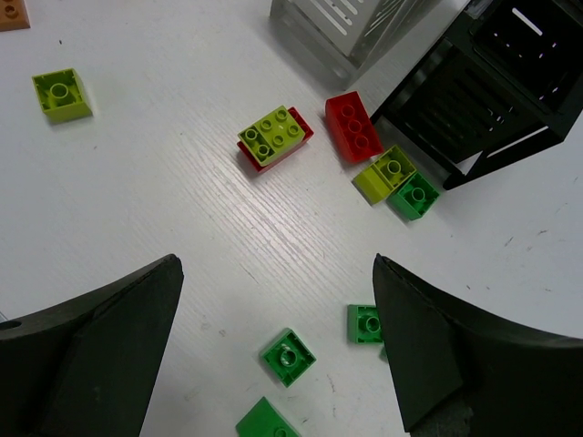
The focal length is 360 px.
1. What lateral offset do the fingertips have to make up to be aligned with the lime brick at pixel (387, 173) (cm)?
9.4 centimetres right
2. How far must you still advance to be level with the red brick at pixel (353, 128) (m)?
Approx. 0.200 metres
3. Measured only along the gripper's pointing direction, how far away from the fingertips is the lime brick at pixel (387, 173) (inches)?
Approx. 6.4 inches
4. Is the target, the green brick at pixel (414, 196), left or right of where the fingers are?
Right
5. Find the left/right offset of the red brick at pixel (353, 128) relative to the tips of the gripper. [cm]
6.3 centimetres right
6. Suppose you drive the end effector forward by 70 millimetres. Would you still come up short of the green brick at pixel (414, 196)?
Yep
